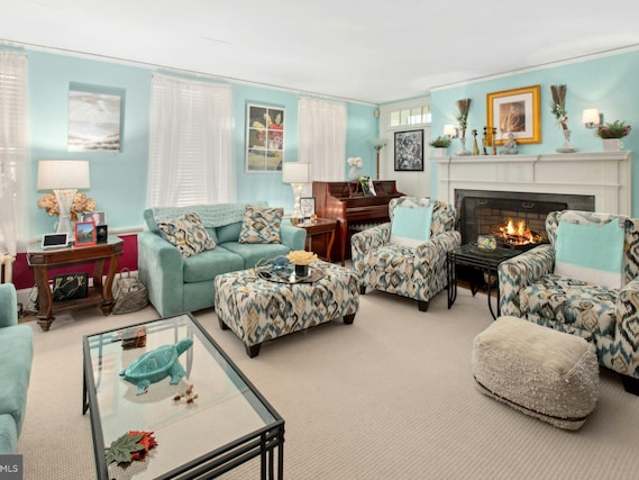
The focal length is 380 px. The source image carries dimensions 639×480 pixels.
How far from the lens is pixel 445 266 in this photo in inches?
151

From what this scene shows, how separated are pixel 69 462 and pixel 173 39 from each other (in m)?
3.28

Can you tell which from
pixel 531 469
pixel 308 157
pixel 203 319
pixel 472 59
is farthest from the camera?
pixel 308 157

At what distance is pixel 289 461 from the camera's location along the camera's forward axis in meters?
1.72

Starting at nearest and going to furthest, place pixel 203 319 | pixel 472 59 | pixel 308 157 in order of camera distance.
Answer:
pixel 203 319
pixel 472 59
pixel 308 157

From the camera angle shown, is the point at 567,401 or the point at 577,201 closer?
the point at 567,401

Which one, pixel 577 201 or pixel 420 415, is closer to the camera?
pixel 420 415

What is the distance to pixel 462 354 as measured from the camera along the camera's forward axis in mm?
2756

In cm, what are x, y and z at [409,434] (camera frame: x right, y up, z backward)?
(44, -97, -192)

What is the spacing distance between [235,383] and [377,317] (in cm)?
199

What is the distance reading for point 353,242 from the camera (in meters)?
3.99

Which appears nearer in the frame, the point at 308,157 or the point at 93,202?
the point at 93,202

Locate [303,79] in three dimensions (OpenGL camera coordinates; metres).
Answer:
(-0.20, 2.00, -4.74)

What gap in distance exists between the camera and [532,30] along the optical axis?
330cm

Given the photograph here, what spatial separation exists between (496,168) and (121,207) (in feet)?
14.2

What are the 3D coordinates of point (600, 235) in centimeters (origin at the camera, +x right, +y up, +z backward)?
(205, 3, -287)

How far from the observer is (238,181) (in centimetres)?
495

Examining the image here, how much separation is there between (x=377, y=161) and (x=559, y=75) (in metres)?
2.73

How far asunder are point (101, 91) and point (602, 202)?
205 inches

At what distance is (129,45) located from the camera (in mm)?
3503

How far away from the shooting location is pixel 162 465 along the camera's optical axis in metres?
1.25

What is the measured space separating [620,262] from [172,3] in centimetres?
364

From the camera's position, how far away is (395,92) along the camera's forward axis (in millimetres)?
5549
